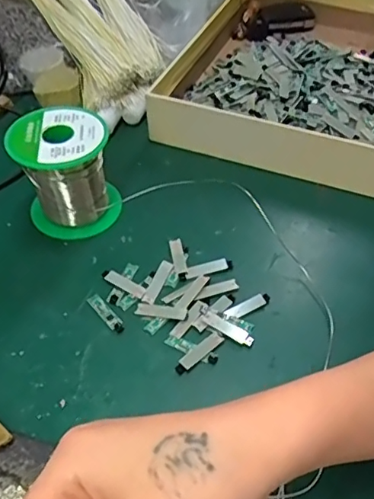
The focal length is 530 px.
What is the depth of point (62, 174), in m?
0.366
